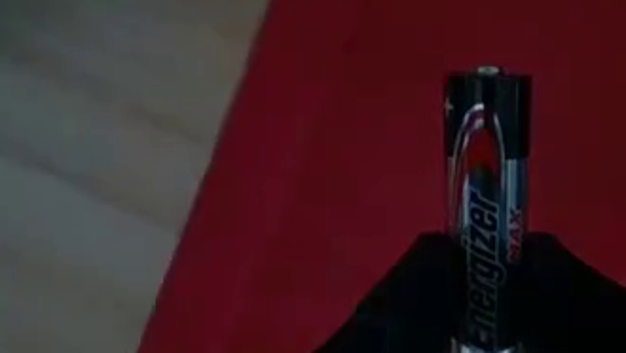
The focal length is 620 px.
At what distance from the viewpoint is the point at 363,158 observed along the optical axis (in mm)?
178

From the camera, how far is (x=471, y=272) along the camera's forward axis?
3.70 inches

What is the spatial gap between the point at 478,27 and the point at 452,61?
0.040 feet

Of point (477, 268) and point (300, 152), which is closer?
point (477, 268)

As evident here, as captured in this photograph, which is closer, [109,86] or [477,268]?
[477,268]

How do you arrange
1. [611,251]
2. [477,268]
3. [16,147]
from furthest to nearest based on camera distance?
[16,147], [611,251], [477,268]

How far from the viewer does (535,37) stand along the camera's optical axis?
0.166m

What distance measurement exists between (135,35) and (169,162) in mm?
37

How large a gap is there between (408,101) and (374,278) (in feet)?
0.175

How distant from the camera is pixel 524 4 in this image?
0.165 m

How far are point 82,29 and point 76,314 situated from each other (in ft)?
0.274

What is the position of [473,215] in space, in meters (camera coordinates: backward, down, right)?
(-0.093, 0.006, 0.025)

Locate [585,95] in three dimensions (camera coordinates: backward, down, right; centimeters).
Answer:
(-16.6, -2.3, 7.9)

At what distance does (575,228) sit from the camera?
0.566 feet

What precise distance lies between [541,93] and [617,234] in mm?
48

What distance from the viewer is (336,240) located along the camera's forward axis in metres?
0.183

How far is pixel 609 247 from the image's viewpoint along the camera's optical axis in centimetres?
17.2

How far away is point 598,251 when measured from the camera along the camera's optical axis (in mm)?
172

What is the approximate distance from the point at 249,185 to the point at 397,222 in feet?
0.146

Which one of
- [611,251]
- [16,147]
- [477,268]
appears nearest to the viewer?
[477,268]

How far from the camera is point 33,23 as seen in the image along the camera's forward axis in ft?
0.611

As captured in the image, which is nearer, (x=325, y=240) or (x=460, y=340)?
(x=460, y=340)

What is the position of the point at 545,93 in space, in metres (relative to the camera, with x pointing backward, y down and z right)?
(-0.168, -0.024, 0.067)
